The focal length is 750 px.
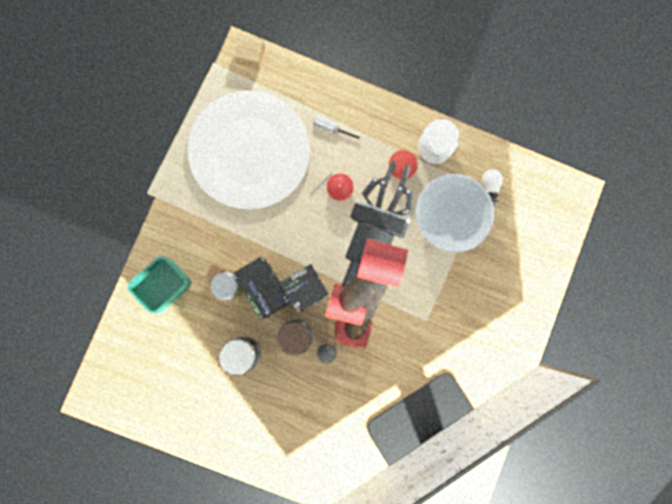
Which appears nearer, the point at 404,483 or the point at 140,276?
the point at 404,483

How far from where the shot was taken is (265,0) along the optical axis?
2364 mm

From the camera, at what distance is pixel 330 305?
1.241 meters

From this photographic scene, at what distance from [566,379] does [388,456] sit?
0.459 metres

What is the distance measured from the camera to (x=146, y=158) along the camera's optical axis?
7.623 feet

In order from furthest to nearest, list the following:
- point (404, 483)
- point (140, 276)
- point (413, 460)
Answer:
point (140, 276), point (413, 460), point (404, 483)

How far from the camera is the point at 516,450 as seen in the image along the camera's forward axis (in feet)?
7.445

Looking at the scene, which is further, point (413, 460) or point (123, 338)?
point (123, 338)

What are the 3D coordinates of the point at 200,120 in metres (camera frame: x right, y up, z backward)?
(-0.286, 0.279, -1.627)

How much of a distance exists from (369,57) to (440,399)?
3.950ft

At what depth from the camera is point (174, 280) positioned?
161.5cm

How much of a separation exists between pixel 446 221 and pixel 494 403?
1.348ft

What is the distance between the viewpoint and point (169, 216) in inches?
64.11

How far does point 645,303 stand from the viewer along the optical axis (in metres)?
2.307

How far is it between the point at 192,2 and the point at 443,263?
127.8 centimetres

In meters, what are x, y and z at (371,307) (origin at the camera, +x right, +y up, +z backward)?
(0.059, -0.090, -1.227)

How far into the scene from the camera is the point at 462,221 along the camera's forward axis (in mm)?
1630
